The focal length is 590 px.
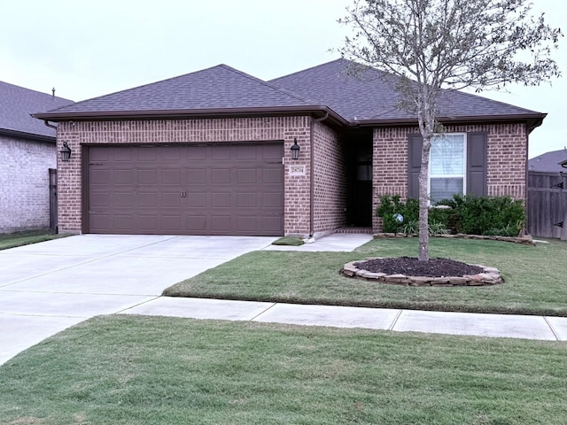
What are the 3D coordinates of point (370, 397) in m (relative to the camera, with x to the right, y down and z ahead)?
(0.57, 1.20, 3.86)

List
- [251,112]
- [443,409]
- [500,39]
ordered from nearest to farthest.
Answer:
[443,409]
[500,39]
[251,112]

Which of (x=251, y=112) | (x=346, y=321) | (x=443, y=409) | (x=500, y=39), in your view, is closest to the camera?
(x=443, y=409)

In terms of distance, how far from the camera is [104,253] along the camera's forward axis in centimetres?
1143

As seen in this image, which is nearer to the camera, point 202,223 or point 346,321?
point 346,321

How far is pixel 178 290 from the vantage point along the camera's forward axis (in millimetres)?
7684

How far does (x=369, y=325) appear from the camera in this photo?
5969 mm

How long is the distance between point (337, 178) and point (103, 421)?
13188 mm

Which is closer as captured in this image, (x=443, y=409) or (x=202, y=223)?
(x=443, y=409)

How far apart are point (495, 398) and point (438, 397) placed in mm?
354

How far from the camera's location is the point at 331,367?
4469 mm

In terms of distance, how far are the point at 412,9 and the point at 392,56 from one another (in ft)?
2.34

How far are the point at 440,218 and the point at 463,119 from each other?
2.46 m

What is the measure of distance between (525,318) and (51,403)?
4.77m

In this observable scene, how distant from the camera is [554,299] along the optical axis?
696 centimetres

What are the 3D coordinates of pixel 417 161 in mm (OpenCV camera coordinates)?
(3405, -1292, 15078)

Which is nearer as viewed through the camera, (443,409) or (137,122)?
(443,409)

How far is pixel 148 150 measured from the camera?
14.6 meters

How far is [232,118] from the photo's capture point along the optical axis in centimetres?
1397

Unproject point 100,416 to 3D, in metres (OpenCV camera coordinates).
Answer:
(-1.12, 1.25, 3.64)

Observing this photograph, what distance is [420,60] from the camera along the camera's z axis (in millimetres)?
8758

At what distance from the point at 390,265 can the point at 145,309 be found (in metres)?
3.75

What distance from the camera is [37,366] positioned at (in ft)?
15.1
